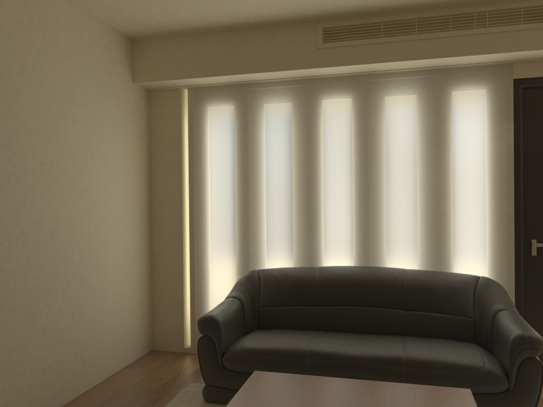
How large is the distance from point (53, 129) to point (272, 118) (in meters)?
1.87

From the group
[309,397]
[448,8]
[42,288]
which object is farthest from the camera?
[448,8]

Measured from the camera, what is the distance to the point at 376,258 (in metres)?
4.13

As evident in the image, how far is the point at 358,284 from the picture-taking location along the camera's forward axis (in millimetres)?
3779

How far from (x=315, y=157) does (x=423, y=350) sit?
74.4 inches

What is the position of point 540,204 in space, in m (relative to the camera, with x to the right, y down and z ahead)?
(2.20, 0.01, 3.84)

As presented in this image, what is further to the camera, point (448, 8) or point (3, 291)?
point (448, 8)

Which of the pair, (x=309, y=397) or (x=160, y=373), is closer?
(x=309, y=397)

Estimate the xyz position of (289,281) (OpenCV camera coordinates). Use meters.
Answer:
(0.15, 0.66, 3.94)

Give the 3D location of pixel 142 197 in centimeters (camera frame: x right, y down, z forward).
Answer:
(-125, -6, 457)

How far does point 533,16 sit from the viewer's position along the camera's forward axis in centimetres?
374

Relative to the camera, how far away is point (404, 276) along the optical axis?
375 centimetres

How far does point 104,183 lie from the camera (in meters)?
3.97

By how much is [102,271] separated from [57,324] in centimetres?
62

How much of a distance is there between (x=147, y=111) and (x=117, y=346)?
7.36ft

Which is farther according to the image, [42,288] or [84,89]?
[84,89]

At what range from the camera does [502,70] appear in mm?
3863

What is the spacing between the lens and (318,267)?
4.03m

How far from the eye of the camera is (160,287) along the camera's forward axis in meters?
4.69

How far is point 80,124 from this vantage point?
366 centimetres

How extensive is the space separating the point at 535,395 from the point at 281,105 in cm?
296

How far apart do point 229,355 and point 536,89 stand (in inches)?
127

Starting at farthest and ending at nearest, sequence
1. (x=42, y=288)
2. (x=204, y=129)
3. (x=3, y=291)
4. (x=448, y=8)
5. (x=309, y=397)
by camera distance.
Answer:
(x=204, y=129) > (x=448, y=8) > (x=42, y=288) > (x=3, y=291) > (x=309, y=397)
